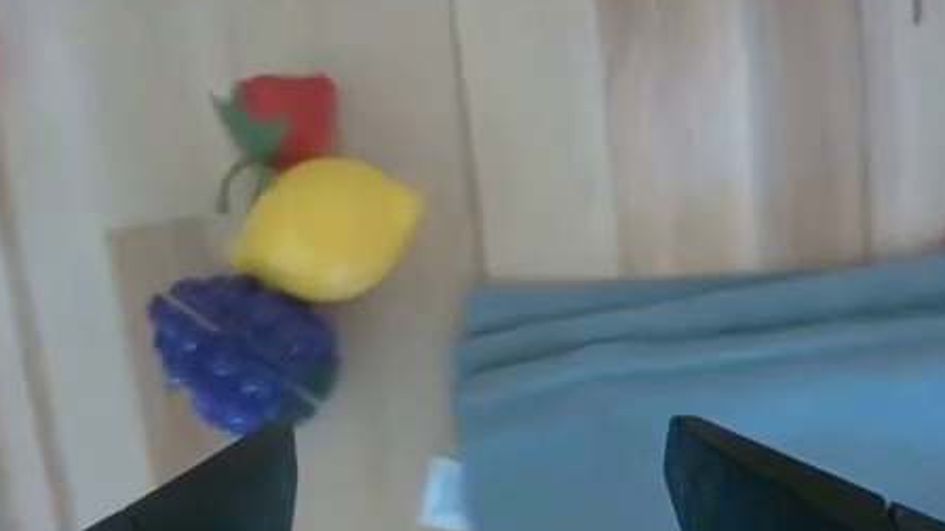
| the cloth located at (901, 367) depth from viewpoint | 20.1 cm. |
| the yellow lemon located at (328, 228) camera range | 19.8 cm. |
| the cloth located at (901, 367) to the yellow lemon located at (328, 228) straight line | 17.4 cm. |
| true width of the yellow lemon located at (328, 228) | 4.3 cm. |
